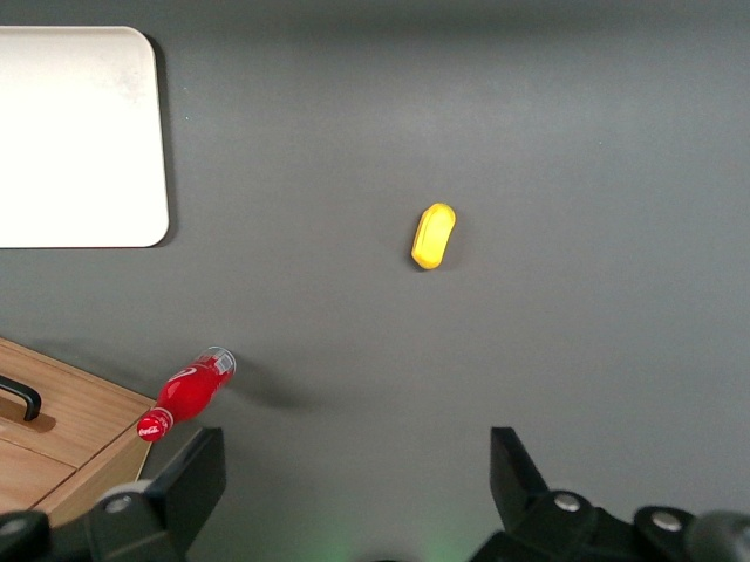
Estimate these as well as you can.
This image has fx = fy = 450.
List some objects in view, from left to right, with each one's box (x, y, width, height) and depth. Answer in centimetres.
- wooden drawer cabinet: [0, 338, 154, 188]; 50.6 cm
- white rectangular tray: [0, 27, 169, 221]; 57.2 cm
- red soda bottle: [137, 347, 99, 94]; 50.7 cm
- yellow plastic object: [411, 203, 45, 66]; 55.4 cm

